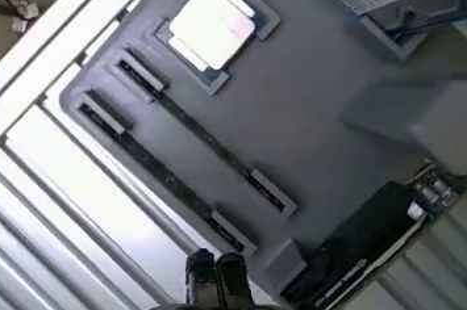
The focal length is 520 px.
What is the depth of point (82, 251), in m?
0.36
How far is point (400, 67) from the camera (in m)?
0.32
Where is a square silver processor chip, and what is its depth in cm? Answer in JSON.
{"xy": [211, 29], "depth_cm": 31.3}
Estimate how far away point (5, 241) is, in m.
0.36
